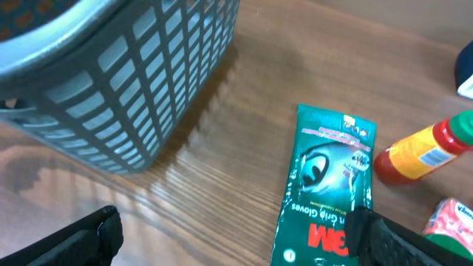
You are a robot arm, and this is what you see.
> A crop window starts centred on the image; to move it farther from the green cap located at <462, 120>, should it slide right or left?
Left
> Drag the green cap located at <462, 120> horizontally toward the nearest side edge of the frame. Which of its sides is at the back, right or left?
Left
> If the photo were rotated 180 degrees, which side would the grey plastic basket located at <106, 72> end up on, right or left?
Right
